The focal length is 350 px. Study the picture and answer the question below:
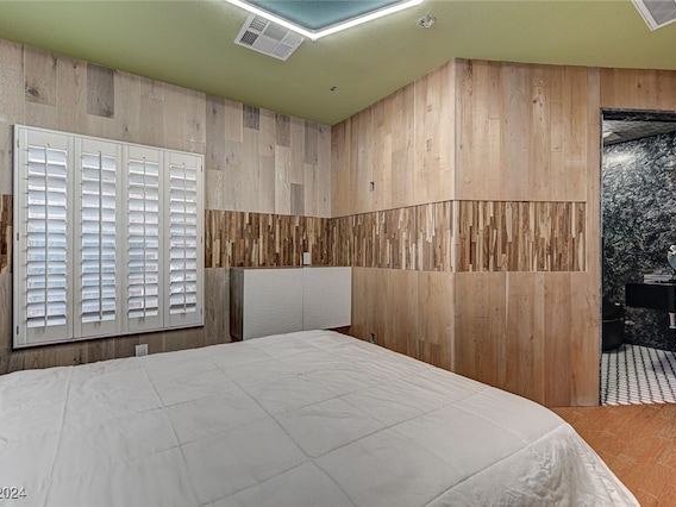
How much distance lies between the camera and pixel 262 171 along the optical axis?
357 cm

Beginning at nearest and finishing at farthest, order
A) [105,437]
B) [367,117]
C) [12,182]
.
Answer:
[105,437], [12,182], [367,117]

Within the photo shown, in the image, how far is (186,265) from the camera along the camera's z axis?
305 cm

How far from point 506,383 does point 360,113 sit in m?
2.85

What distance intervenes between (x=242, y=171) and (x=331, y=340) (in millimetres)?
2010

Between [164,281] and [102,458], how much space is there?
2142mm

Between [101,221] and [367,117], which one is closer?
[101,221]

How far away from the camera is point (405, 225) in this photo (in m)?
3.13

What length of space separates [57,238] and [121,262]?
424 millimetres

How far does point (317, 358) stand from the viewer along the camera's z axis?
6.20 ft

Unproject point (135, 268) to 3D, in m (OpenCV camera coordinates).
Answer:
(-1.59, 0.12, 2.77)

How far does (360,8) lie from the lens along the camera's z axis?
2.07 meters

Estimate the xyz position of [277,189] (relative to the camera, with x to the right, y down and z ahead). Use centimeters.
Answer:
(-63, -67, 368)

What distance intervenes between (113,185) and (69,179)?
27 cm

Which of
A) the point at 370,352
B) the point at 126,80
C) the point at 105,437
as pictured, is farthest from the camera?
the point at 126,80

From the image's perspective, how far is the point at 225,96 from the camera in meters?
3.27

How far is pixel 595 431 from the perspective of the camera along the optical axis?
243 cm

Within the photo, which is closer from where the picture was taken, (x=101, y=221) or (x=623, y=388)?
(x=101, y=221)

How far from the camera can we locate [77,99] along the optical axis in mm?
2636

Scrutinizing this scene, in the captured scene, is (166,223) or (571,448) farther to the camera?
(166,223)

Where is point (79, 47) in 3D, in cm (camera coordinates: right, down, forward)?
(-179, -143, 245)

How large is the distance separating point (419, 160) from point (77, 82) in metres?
2.70

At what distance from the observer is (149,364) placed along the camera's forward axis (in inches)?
71.2
